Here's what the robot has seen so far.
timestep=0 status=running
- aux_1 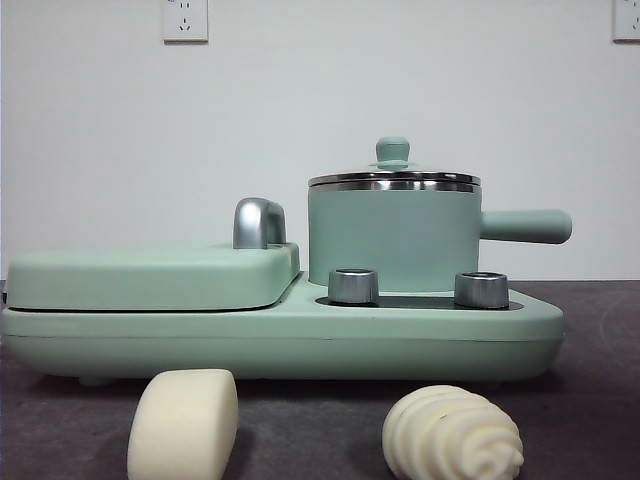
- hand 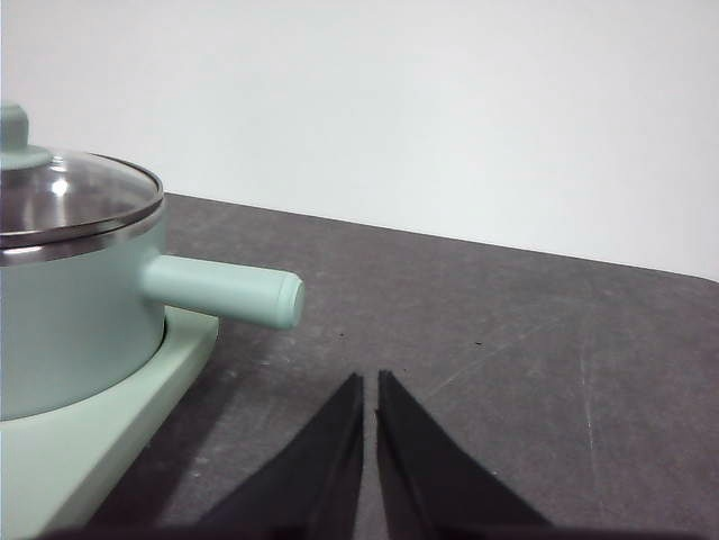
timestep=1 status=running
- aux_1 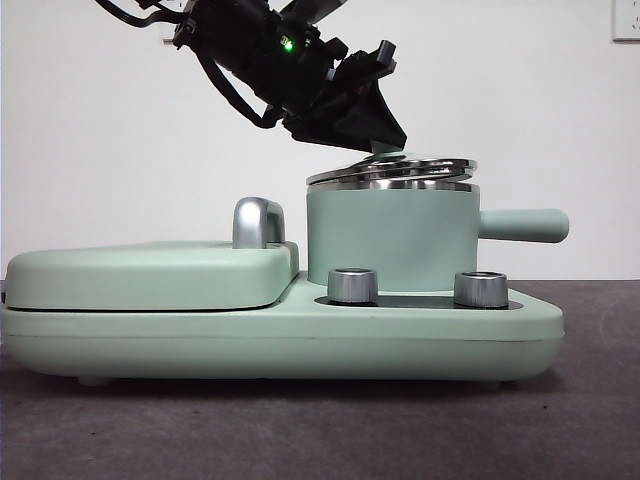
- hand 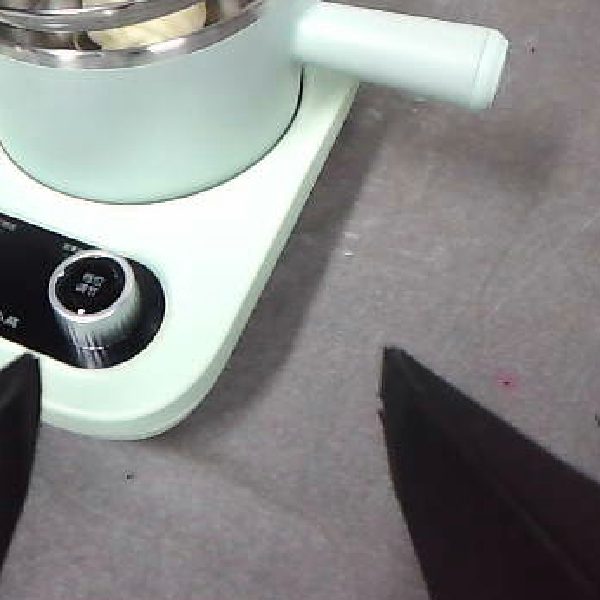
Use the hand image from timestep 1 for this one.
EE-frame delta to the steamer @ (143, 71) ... Left: 0.9in, up: 0.4in and forward: 6.8in
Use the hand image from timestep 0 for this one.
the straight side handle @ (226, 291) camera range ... 10.3in
